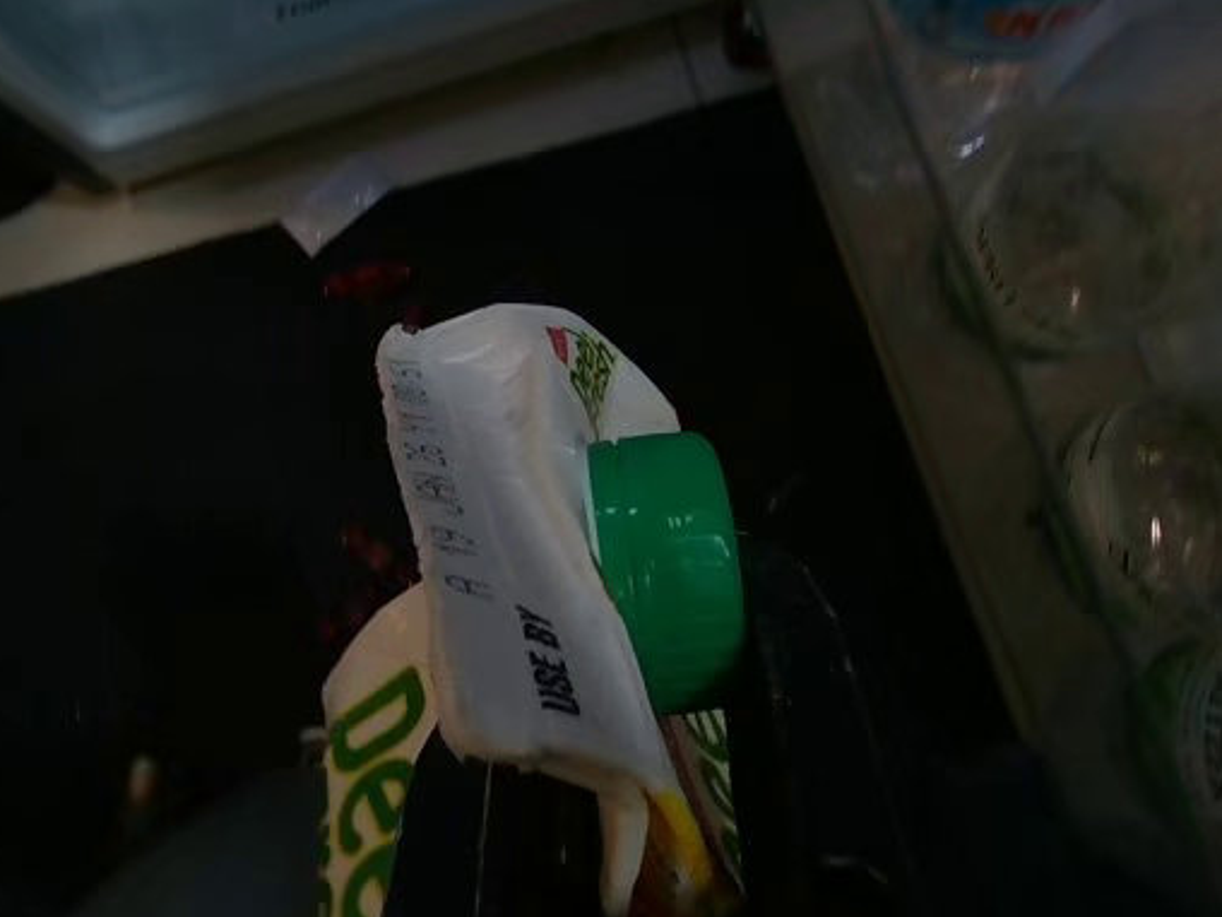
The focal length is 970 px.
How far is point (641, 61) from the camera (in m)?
0.66
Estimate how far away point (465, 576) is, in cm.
7.4
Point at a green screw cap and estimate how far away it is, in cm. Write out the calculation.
Pixel: (662, 569)
Edge pixels: (654, 437), (688, 709)
Span in pixels = √((688 - 654)² + (709 - 437)²) = 274 px
Actual span ≈ 2.6 cm
Depth = focal length × actual span / span in pixels = 970 × 2.6 / 274 = 9.2 cm
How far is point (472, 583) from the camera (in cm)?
7.3
